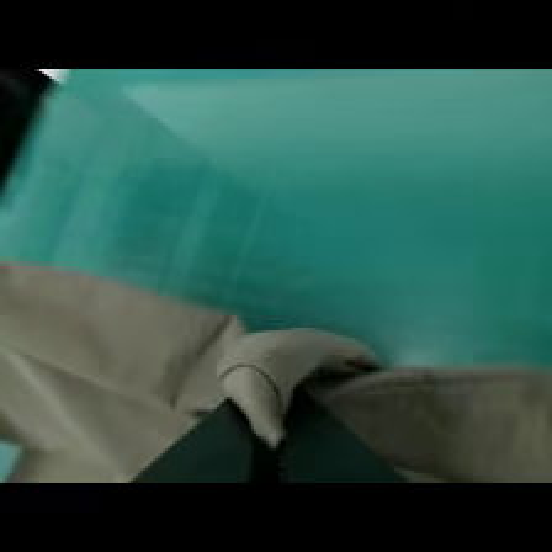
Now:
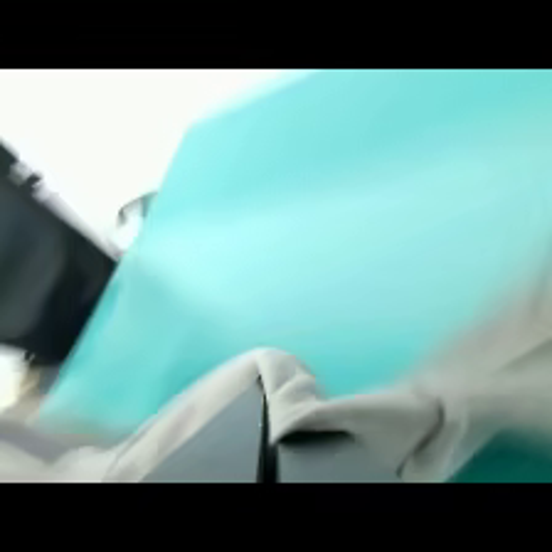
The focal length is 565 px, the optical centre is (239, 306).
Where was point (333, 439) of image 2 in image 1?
on the gripper
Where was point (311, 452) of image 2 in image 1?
on the gripper
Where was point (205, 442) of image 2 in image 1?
on the gripper
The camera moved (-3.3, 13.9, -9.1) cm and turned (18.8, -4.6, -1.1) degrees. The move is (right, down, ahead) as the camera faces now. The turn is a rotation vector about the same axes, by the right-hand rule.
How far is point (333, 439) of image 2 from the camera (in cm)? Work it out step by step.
Match in image 1: it moves with the camera, so can't triangulate
Estimated depth: about 12.0 cm
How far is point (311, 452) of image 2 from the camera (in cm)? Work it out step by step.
Match in image 1: it moves with the camera, so can't triangulate
Estimated depth: about 11.5 cm
